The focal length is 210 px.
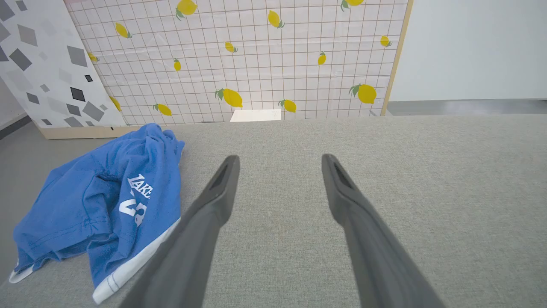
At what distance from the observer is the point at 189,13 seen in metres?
0.74

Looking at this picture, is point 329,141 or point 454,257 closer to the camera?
point 454,257

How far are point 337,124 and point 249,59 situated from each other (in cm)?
55.5

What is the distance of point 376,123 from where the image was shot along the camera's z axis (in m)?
0.41

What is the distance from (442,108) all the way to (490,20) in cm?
42.2

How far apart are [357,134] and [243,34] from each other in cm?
62.0

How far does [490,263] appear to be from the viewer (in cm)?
18.3

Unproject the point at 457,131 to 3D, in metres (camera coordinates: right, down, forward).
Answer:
(0.335, -0.024, 0.363)

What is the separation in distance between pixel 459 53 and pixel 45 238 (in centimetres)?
140.9

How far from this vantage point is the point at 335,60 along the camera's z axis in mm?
813

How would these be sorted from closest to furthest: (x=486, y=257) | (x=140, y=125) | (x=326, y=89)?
(x=486, y=257) → (x=326, y=89) → (x=140, y=125)

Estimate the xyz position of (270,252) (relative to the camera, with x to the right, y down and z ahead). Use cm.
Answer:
(-0.2, 11.1, 21.3)

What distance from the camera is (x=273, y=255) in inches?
8.30

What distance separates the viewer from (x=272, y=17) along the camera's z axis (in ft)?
2.42

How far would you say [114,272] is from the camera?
0.627ft

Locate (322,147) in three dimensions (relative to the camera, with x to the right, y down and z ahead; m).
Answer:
(0.085, 0.004, 0.347)

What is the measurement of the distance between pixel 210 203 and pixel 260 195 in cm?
19.9

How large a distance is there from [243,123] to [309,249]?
29.3 cm

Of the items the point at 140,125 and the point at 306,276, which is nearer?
the point at 306,276

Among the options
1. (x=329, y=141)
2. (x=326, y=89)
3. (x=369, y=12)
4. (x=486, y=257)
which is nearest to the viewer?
(x=486, y=257)

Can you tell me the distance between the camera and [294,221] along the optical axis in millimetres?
239

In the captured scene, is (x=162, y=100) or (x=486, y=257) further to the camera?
(x=162, y=100)

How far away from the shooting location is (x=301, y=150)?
13.58 inches
